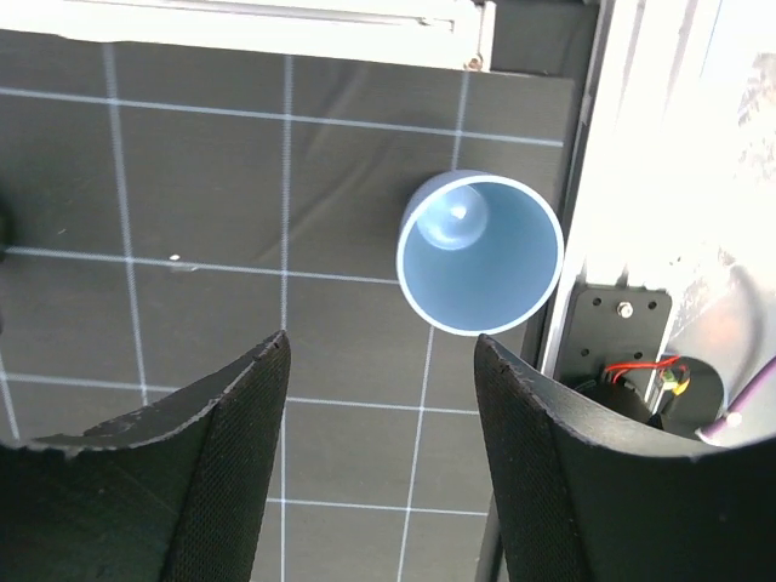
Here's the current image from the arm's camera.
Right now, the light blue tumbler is 19 cm from the gripper tips.
